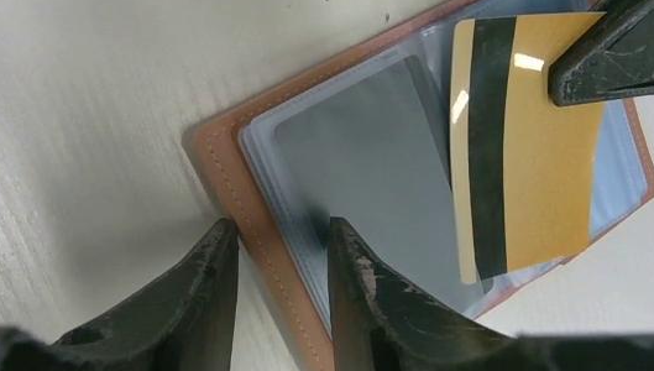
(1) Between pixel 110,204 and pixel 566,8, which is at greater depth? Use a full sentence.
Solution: Of the two, pixel 110,204 and pixel 566,8, the farther is pixel 566,8.
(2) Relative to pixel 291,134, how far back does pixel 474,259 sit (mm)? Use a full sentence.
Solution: Measured from the camera, pixel 474,259 sits behind pixel 291,134 by 31 mm.
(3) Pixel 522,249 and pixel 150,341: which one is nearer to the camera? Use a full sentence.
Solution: Of the two, pixel 522,249 and pixel 150,341, the one nearest the camera is pixel 150,341.
